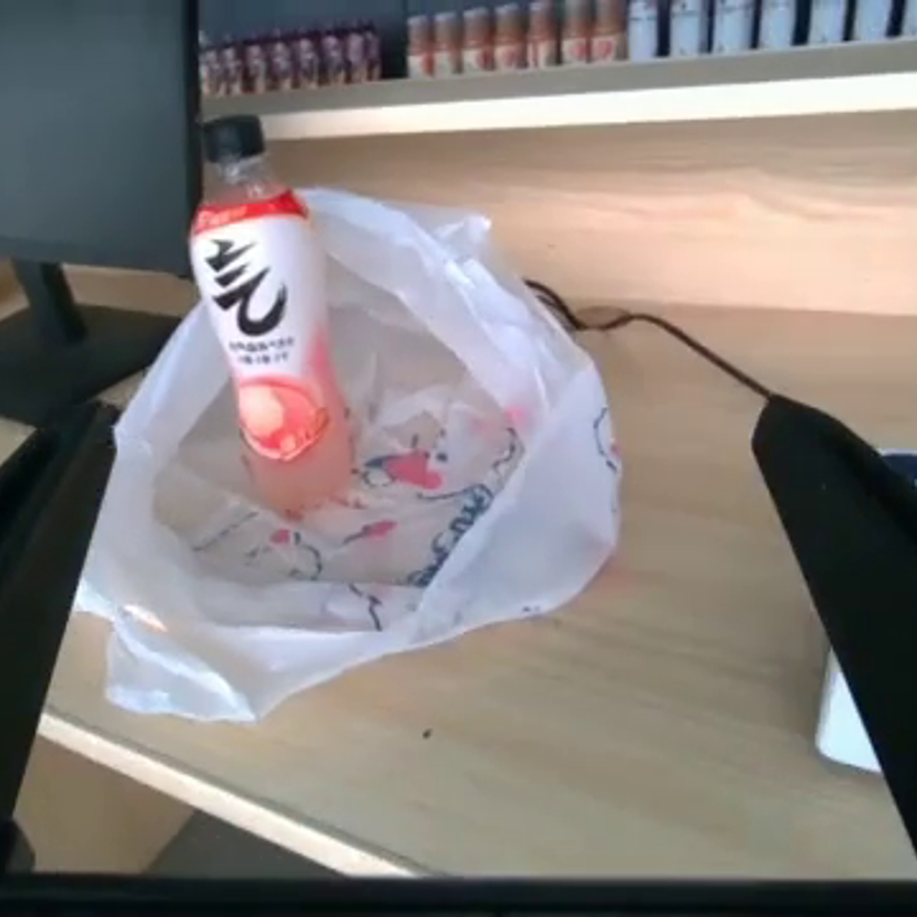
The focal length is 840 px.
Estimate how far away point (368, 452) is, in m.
0.53
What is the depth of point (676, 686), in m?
0.34
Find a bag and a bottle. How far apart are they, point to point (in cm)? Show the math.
Bag: pixel (255, 599), depth ≈ 39.1 cm
Bottle: pixel (255, 243), depth ≈ 40.5 cm
Difference across the image ≈ 17.0 cm
Depth difference = 40.5 − 39.1 = 1.4 cm
Distance = √(difference across the image² + depth difference²) = √(17.0² + 1.4²) = 17.1 cm
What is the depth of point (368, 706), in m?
0.35
